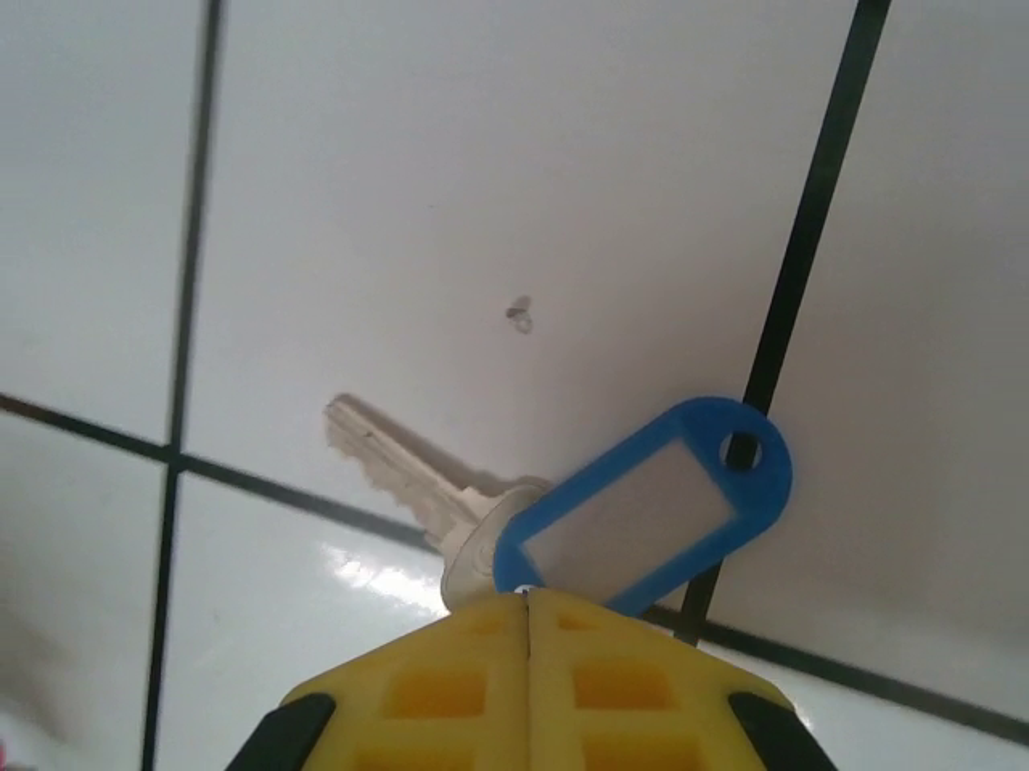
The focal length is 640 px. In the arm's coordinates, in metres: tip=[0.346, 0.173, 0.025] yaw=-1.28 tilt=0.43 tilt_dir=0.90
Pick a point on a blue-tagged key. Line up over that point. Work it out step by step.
Blue-tagged key: pixel (660, 509)
Spot straight below the gripper: (544, 595)
Gap right in the picture ≈ 0.018 m
Gap up in the picture ≈ 0.015 m
Picture right, in the arm's axes = (cos(yaw), sin(yaw)) = (cos(-1.28), sin(-1.28)) = (0.287, -0.958)
Picture up, in the arm's axes = (-sin(yaw), cos(yaw)) = (0.958, 0.287)
Move = gap right * picture right + gap up * picture up = 0.018 * (0.287, -0.958) + 0.015 * (0.958, 0.287) = (0.020, -0.013) m
New position = tip + move = (0.346, 0.173) + (0.020, -0.013) = (0.366, 0.160) m
Length of the move = sqrt(0.020^2 + (-0.013)^2) = 0.024 m
Lined up before moving (within 0.02 m)? 0.024 >= 0.02, so no
